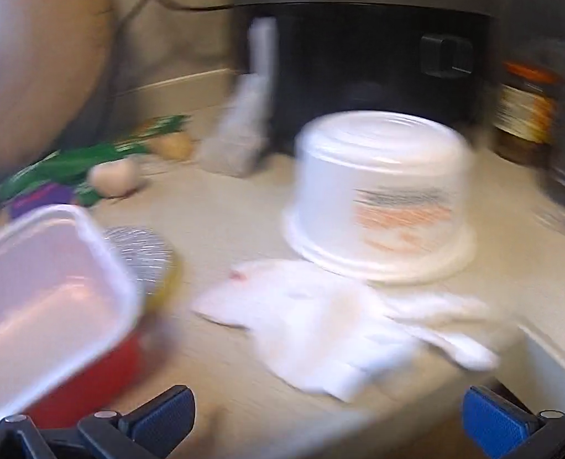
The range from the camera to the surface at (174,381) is 0.206 m.
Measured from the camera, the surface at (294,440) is 0.172 m away.
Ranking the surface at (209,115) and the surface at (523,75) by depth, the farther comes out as the surface at (209,115).
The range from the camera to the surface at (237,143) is 0.381 m.
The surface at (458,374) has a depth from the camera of 0.196 m.
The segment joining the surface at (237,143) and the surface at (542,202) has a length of 0.297 m.
